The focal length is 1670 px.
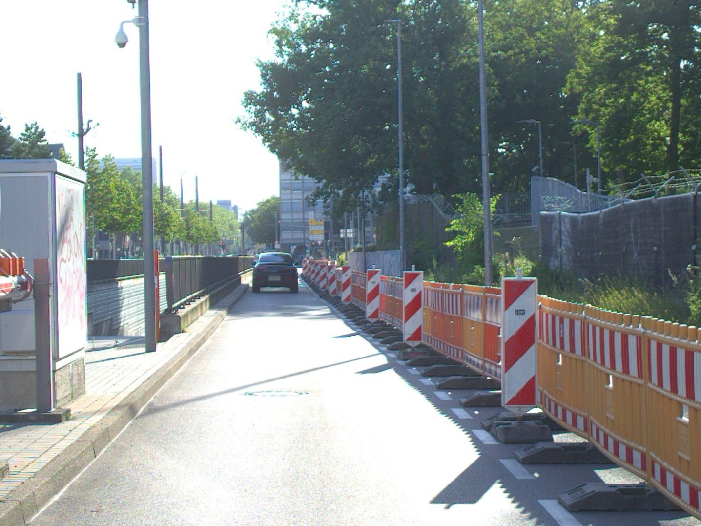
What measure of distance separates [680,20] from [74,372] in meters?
56.2

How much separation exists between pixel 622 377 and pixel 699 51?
58375mm

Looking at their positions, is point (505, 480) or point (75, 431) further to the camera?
point (75, 431)

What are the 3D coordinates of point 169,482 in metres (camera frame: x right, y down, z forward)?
(-1.22, 1.47, 11.28)

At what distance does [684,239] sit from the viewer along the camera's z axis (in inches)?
1097

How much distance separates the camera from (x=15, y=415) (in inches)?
560

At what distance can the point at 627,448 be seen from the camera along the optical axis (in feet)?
35.4

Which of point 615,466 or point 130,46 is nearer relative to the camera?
point 615,466

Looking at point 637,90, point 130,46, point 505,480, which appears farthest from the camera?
point 637,90

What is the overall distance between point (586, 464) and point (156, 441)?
373cm

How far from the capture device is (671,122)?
69488 millimetres

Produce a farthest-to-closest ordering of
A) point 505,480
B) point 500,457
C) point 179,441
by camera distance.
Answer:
point 179,441
point 500,457
point 505,480

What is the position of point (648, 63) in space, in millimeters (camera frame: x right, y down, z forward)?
(12295, -8180, 69103)

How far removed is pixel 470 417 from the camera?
15.7 meters

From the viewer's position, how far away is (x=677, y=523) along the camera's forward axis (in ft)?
31.4

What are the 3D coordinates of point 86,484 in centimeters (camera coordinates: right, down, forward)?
(-174, 145, 1101)

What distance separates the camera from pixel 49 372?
14246mm

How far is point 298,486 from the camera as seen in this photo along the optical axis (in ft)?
36.2

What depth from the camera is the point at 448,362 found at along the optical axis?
22.7 meters

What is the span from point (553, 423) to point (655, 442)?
13.2 ft

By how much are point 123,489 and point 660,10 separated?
58.8m

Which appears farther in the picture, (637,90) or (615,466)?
(637,90)

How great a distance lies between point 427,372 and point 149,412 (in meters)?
6.95
